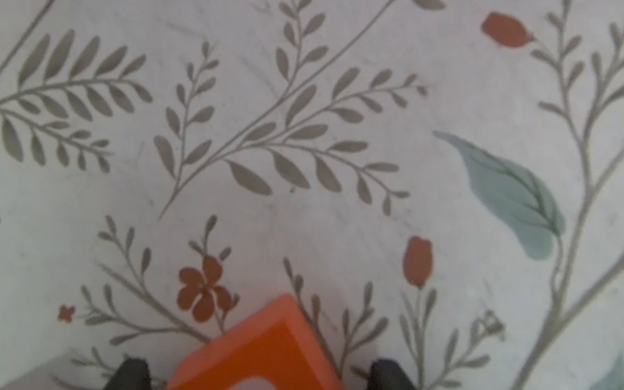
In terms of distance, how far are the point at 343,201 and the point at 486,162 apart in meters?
0.03

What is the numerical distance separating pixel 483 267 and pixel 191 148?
0.07m

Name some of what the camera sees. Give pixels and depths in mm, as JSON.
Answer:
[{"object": "table", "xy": [528, 16], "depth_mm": 101}]

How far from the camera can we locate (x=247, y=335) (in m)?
0.09

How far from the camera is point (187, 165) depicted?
10.2 centimetres

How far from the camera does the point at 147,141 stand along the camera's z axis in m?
0.10

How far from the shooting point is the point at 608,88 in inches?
4.05

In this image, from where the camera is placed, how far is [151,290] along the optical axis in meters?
0.10

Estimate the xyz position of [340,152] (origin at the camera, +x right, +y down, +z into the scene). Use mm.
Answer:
(6, -9, 102)

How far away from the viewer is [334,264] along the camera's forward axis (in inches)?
4.11

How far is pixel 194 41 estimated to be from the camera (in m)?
0.10

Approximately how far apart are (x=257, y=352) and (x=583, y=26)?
93mm

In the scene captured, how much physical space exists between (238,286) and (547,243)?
0.221 ft

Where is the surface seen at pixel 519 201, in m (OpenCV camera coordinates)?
(0.044, 0.000, 0.104)

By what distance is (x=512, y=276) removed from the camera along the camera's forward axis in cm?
10.6
